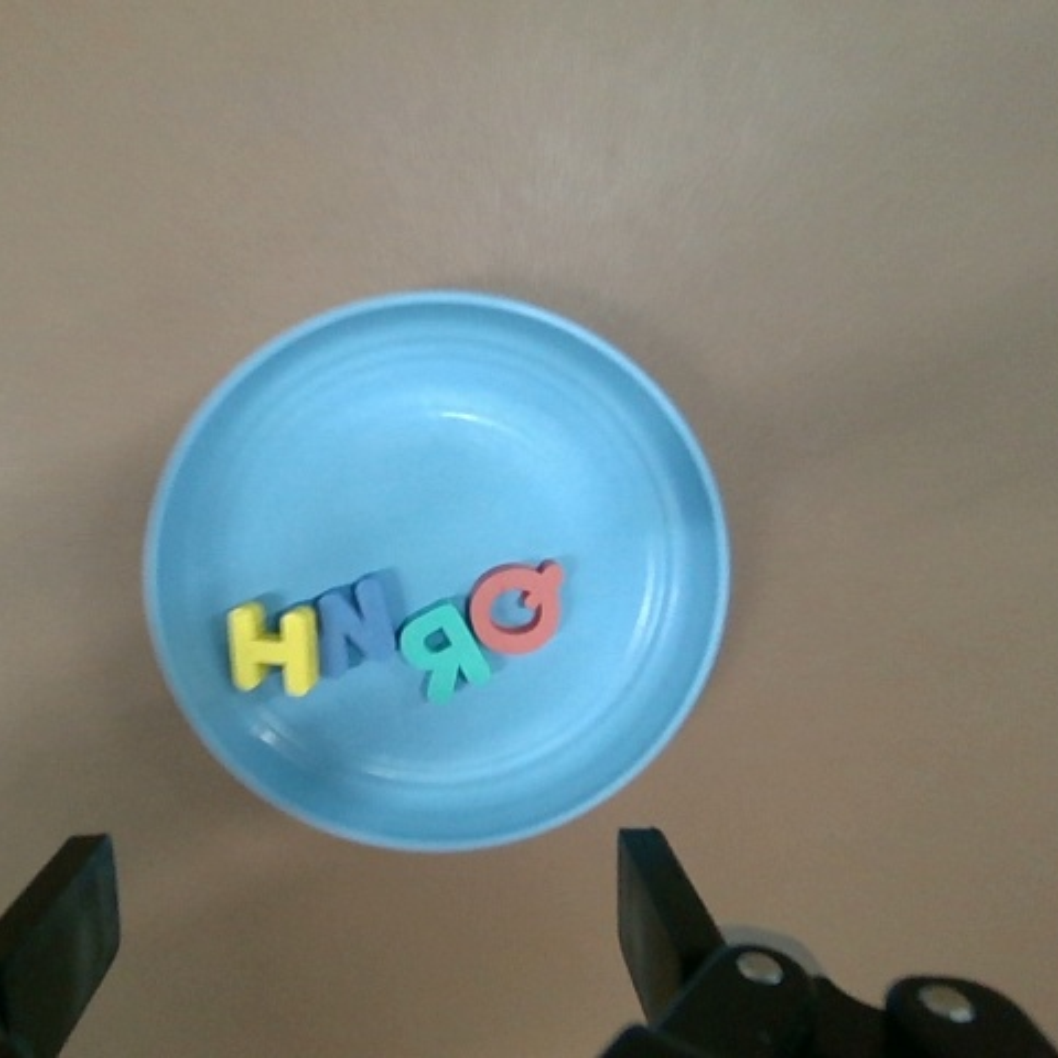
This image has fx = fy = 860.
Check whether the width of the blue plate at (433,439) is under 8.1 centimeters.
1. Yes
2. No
2
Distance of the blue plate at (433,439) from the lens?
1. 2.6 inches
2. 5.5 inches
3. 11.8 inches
3
